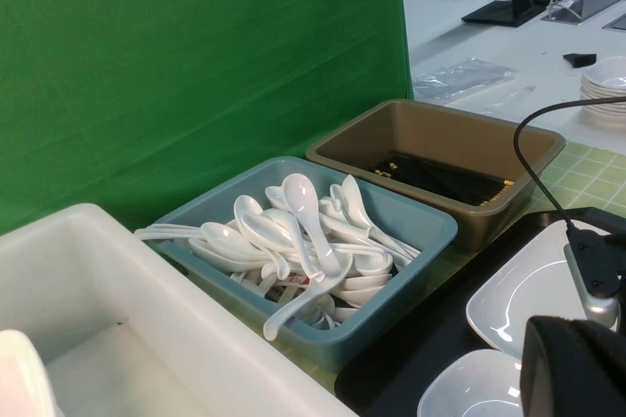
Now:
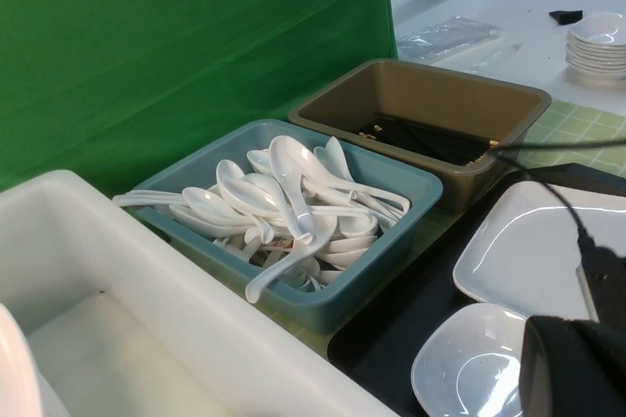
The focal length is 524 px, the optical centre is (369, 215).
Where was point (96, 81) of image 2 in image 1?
[124, 118]
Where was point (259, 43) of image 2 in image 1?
[281, 84]
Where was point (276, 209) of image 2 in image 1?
[292, 245]
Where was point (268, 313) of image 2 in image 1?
[283, 350]
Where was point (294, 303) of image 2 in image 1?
[308, 340]
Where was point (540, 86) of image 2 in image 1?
[553, 128]
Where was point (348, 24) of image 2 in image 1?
[367, 66]
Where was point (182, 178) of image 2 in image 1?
[202, 212]
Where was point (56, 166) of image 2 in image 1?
[82, 200]
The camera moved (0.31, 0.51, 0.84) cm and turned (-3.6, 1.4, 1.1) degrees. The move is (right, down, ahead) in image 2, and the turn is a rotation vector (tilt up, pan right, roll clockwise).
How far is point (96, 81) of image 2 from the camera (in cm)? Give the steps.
Match in image 1: (124, 118)
Lens distortion: small
Corrected for the turn = (124, 118) rotated by (3.6, -1.4, -1.1) degrees = (103, 87)
Parallax in x = 103 − 96 = 7 px, too small to triangulate
Depth by eye ≈ 56.8 cm
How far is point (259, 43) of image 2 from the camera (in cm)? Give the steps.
Match in image 1: (281, 84)
Lens distortion: small
Corrected for the turn = (281, 84) rotated by (3.6, -1.4, -1.1) degrees = (263, 50)
Parallax in y = 50 − 43 = 7 px, too small to triangulate
Depth by eye ≈ 70.3 cm
